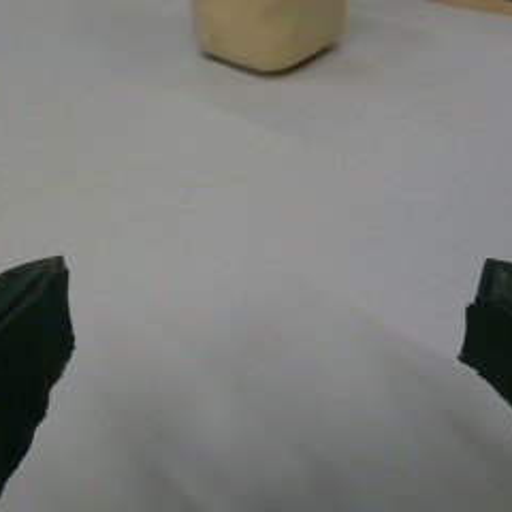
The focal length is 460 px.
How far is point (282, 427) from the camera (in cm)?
13.8
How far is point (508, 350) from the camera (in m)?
0.079
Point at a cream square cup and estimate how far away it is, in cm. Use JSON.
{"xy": [263, 35], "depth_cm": 27.2}
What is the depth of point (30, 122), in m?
0.274
